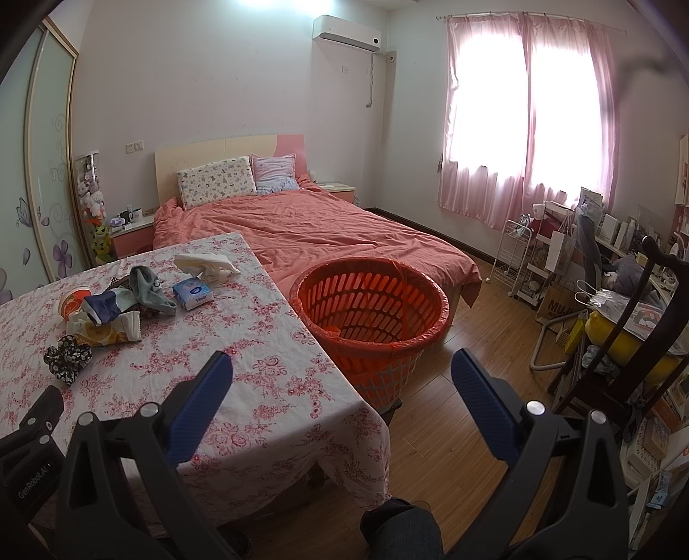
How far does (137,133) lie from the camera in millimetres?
1507

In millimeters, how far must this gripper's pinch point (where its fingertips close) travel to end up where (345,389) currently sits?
170

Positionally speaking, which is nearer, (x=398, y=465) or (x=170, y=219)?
(x=398, y=465)

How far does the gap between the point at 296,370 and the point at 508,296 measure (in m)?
2.09

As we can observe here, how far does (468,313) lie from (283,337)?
1.61m

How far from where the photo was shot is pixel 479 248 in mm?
2451

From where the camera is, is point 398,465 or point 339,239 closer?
point 398,465

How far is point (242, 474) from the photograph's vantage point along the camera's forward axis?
0.21 metres

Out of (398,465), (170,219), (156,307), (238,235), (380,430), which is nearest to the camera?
(380,430)

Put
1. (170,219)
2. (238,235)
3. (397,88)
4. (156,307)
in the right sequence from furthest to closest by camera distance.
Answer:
1. (397,88)
2. (170,219)
3. (238,235)
4. (156,307)

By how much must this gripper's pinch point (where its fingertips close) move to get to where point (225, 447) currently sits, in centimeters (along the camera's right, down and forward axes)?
(-11.3, 12.1, 6.8)

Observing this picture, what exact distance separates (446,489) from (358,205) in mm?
3183

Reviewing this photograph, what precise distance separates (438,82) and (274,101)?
1776mm

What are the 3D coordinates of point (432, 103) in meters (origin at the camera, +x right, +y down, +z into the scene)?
(1.002, -1.980, 2.327)

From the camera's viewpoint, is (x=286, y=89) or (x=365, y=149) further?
(x=365, y=149)

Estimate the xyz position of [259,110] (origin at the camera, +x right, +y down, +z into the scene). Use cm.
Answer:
(-80.8, -166.5, 210.4)

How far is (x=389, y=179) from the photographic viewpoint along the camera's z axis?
3158 millimetres

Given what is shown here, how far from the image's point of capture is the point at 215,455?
0.617 ft

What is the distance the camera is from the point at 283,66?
1.98 m

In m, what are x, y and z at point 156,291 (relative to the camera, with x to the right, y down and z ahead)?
(-0.299, 0.016, 0.351)

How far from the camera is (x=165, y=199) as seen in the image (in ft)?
6.12

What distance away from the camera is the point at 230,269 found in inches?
17.82

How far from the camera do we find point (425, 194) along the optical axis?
9.258 feet

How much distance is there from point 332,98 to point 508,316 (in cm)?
277.5

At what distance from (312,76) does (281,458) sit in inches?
121.88

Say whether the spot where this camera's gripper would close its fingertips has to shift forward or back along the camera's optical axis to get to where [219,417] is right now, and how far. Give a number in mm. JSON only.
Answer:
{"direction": "forward", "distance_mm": 97}

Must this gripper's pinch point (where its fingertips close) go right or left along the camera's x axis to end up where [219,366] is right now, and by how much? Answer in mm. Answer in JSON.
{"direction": "left", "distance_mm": 51}
